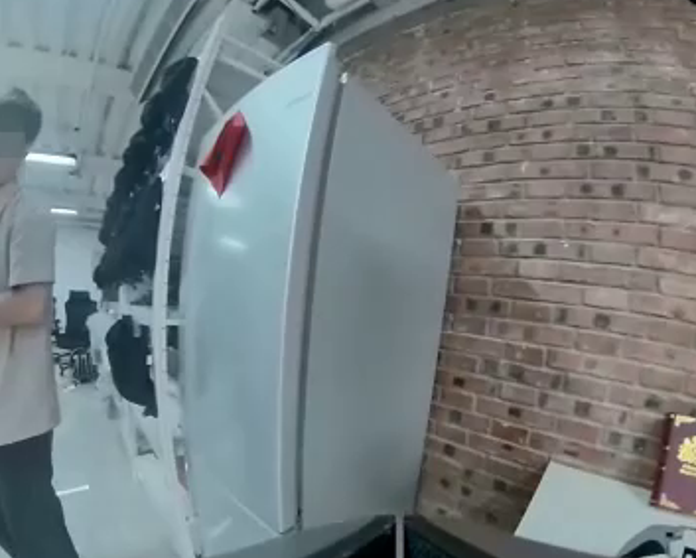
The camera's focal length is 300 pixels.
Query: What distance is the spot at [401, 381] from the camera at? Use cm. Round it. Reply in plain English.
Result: The camera is 68 centimetres from the spot at [401, 381].
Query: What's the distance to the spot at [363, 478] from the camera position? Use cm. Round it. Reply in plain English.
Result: The spot at [363, 478] sits about 58 centimetres away.
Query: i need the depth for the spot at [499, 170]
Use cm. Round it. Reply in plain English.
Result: Somewhere near 86 centimetres.
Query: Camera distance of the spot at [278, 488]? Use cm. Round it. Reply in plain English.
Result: It's about 41 centimetres away.
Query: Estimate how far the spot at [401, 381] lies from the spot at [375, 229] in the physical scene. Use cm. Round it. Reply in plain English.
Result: Roughly 36 centimetres.
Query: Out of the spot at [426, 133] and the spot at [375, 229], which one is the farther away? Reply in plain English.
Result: The spot at [426, 133] is farther.
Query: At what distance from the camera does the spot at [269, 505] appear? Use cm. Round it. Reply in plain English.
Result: I'd say 42 centimetres.
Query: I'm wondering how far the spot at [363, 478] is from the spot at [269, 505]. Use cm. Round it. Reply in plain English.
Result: It's about 25 centimetres.
